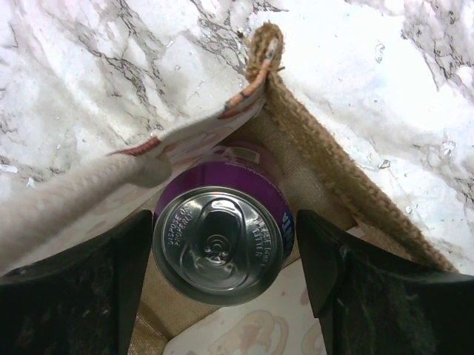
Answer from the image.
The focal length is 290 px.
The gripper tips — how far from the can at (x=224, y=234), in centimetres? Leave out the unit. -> 3.4
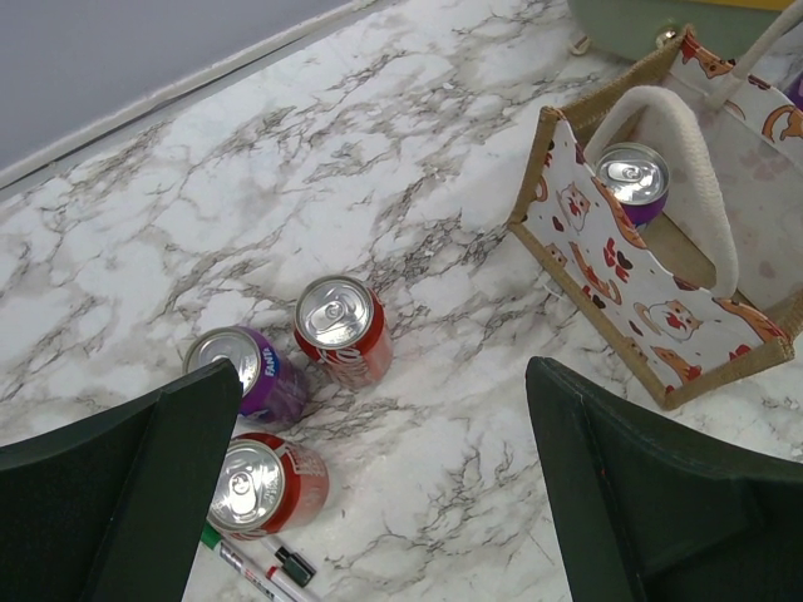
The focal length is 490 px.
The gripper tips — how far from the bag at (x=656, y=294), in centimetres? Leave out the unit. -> 24.3
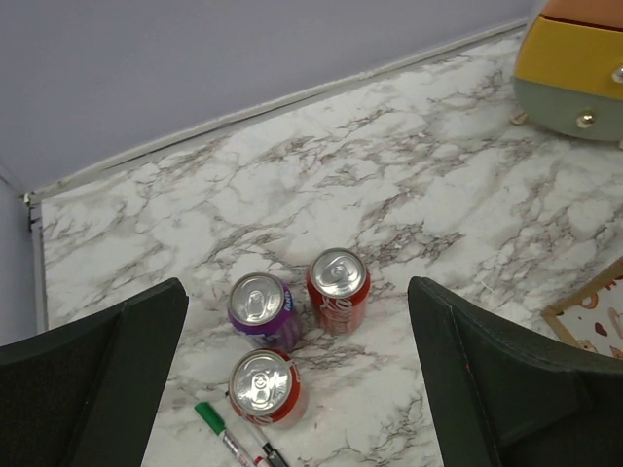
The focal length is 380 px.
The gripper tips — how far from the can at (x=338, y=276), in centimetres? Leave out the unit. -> 22.1
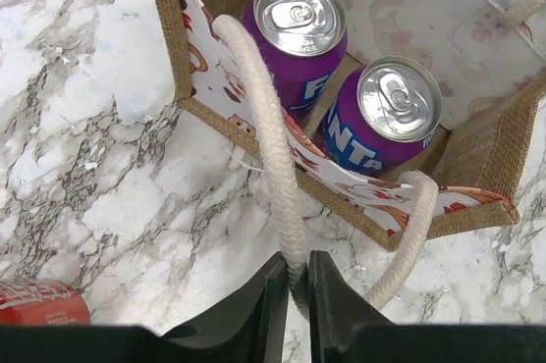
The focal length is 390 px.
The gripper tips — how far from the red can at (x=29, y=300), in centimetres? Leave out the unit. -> 15.3
